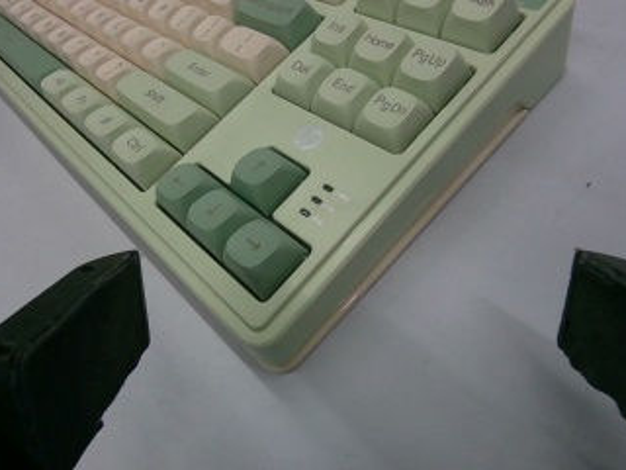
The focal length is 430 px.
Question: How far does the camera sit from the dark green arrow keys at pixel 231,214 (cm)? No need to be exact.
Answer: 12 cm.

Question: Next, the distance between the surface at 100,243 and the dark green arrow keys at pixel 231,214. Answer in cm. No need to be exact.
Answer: 8 cm.

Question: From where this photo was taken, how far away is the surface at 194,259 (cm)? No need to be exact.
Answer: 12 cm.

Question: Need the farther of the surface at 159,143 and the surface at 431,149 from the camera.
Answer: The surface at 159,143.

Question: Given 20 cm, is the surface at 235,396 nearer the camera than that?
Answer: Yes.

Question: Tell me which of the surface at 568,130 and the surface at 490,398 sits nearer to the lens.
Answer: The surface at 490,398.

